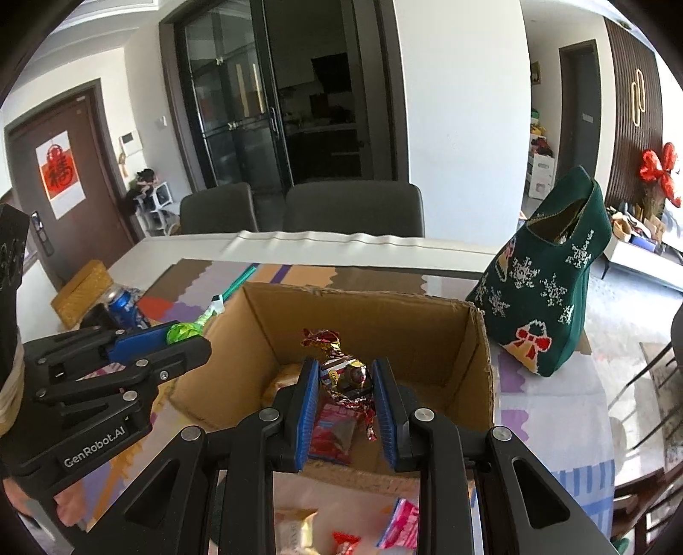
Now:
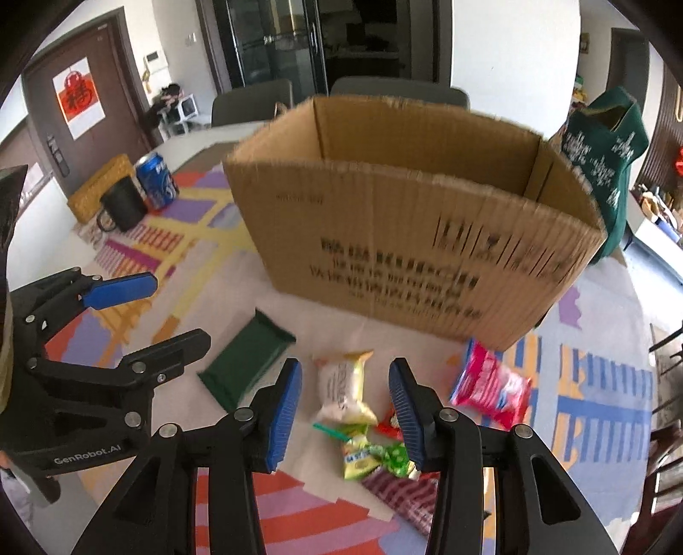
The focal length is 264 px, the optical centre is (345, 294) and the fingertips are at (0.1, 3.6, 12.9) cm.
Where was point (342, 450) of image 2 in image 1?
out of view
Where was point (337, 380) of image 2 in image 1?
[289, 534]
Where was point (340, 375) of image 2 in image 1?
[292, 531]
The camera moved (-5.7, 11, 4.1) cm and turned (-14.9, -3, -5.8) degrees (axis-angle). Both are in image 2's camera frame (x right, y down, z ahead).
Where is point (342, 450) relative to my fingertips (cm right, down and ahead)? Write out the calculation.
Match in image 1: out of view, so can't triangulate
Depth ≈ 16.1 cm
Right of the camera ≈ -0.2 cm
Down from the camera ≈ 10.9 cm
From the fingertips = (right, down, depth) − fingertips = (-0.2, 10.9, 16.1) − (0.1, 3.6, 12.9) = (-0.3, 7.3, 3.2) cm
Between the fingers? no
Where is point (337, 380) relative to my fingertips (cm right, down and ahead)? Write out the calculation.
Match in image 1: (289, 534)
Lens distortion: too large to triangulate
Depth ≈ 18.1 cm
Right of the camera ≈ -0.6 cm
Down from the camera ≈ 6.1 cm
From the fingertips = (right, down, depth) − fingertips = (-0.6, 6.1, 18.1) − (0.1, 3.6, 12.9) = (-0.7, 2.5, 5.2) cm
Between the fingers? no
